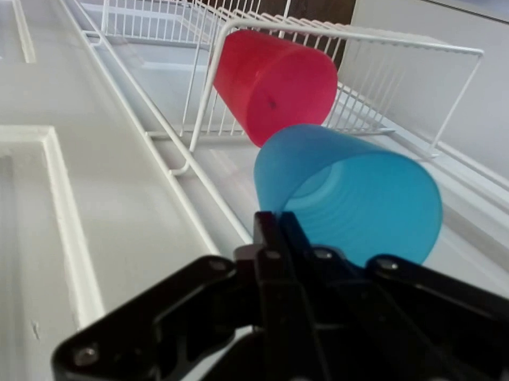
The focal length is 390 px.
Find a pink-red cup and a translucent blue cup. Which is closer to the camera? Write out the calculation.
Pink-red cup: at (275, 82), depth ≈ 27.3 cm
Translucent blue cup: at (360, 195), depth ≈ 20.2 cm
Comparison: 20.2 < 27.3
Closer to the camera: translucent blue cup
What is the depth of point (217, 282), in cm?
11.2
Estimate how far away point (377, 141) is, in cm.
46.8
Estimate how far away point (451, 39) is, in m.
1.006
